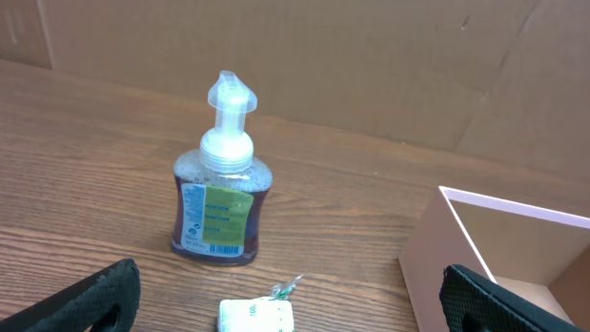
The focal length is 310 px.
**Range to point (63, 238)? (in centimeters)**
27.9 cm.

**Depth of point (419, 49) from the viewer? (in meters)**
0.540 m.

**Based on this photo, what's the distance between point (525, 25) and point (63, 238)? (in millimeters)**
714 mm.

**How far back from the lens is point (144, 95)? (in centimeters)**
56.3 cm.

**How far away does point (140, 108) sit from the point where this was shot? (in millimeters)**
518 mm.

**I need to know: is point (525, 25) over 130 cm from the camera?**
No.

